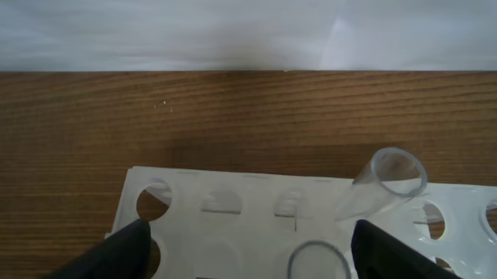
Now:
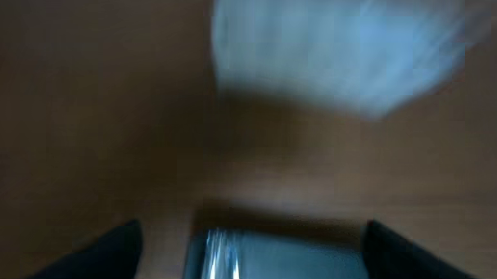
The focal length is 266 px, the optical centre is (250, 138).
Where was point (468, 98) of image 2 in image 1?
out of view
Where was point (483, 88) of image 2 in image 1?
out of view
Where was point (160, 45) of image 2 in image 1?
[79, 225]
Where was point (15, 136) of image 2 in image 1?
out of view
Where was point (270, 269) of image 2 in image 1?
out of view
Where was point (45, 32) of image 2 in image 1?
out of view
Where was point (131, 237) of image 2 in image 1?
on the gripper
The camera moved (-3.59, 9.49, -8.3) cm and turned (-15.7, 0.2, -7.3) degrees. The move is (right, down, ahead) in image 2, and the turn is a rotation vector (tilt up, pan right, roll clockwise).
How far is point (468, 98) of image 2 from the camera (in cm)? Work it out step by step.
Match in image 1: out of view, so can't triangulate
Depth ~ 29.0 cm
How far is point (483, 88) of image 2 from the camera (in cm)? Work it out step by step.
Match in image 1: out of view, so can't triangulate
Depth ~ 29.3 cm
